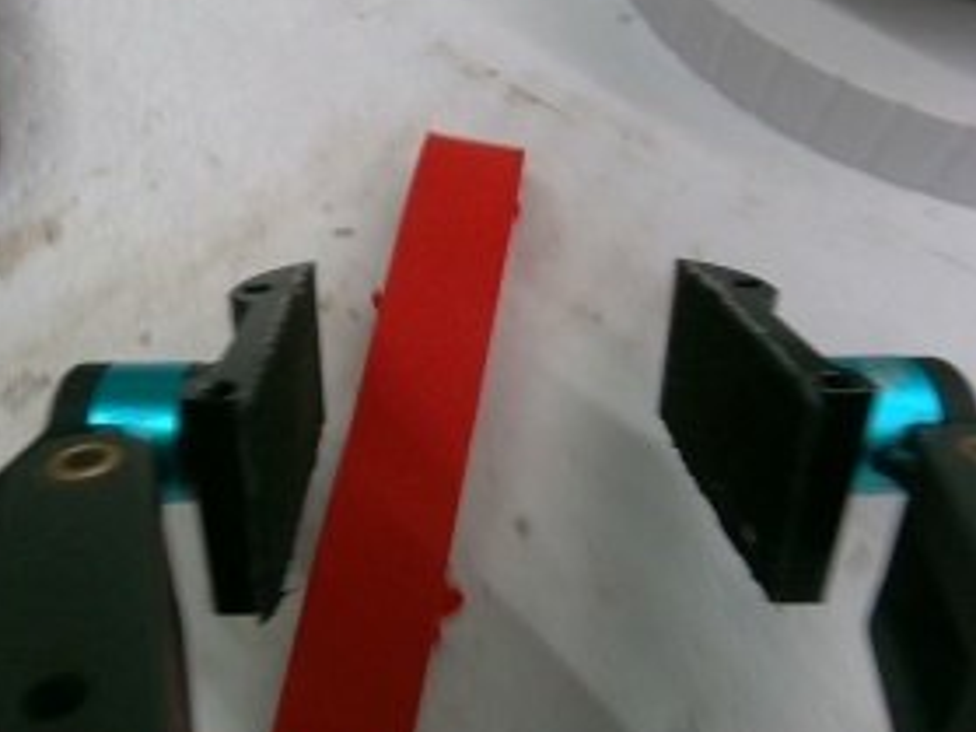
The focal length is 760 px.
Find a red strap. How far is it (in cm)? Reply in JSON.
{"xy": [418, 453], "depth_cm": 8.2}
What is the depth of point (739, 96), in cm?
13.5
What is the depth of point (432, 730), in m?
0.096
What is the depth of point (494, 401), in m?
0.115
